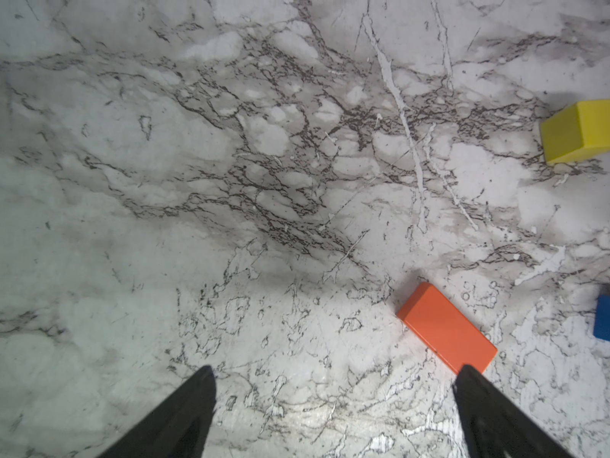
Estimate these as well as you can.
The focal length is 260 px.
> Find the real distance, not the image one, between the orange brick located at x=446, y=327 and the point at x=170, y=141.
[1] 21.7 cm [2] 12.0 cm
[1]
> is the point at x=242, y=30 behind the orange brick located at x=446, y=327 depth-wise
[1] Yes [2] No
[1]
> Can you tell how much farther the camera is from the point at x=432, y=224 than from the point at x=501, y=410?
[1] 3.6 cm [2] 11.1 cm [3] 6.3 cm [4] 2.1 cm
[2]
> The point at x=426, y=29 — depth?
[1] 33.1 cm [2] 18.9 cm
[2]
> what is distance of the point at x=170, y=141 to the camera
[1] 11.2 cm [2] 18.7 cm [3] 6.7 cm [4] 31.3 cm
[2]
> What depth would a depth sensor at the camera report for the point at x=310, y=269?
[1] 17.6 cm [2] 36.3 cm [3] 8.5 cm
[1]
